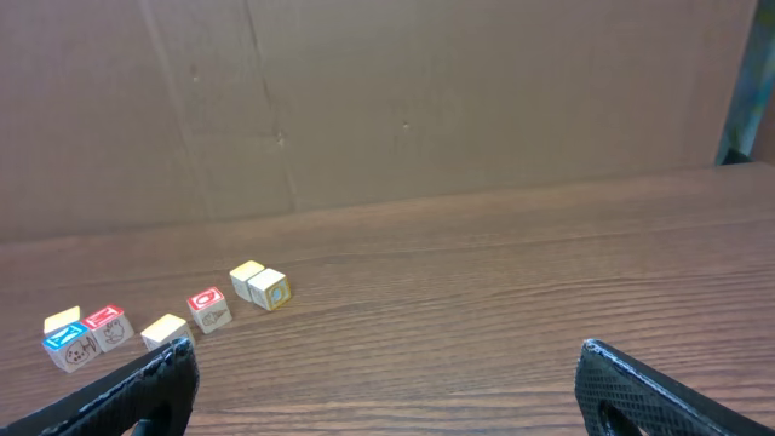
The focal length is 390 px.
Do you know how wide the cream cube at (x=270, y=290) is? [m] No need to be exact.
0.04 m or so.
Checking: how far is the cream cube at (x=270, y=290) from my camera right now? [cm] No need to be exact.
41 cm or so.
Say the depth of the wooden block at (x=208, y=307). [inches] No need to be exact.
Close to 15 in.
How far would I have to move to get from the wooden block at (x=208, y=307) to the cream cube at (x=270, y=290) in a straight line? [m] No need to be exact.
Roughly 0.06 m.
